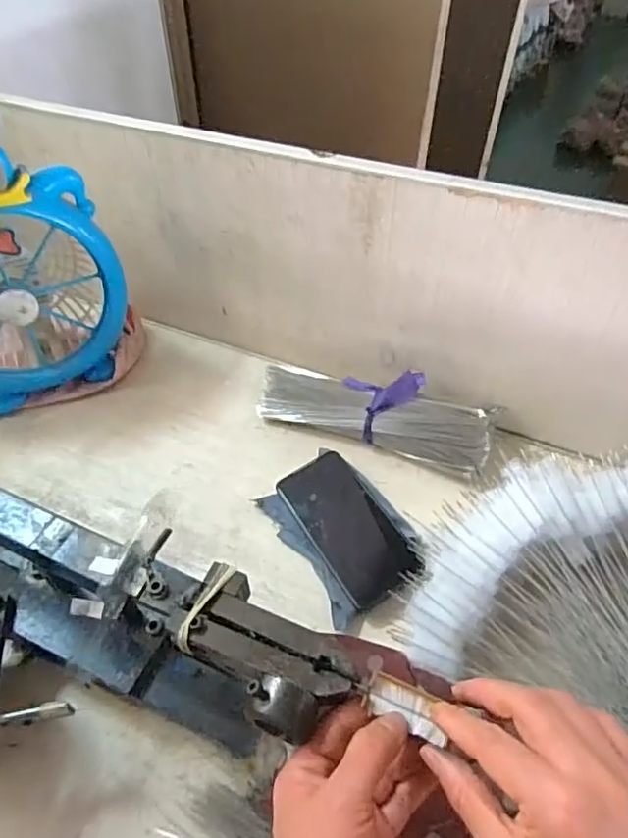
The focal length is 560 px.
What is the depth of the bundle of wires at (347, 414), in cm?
63.1
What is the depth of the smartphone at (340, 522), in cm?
55.5
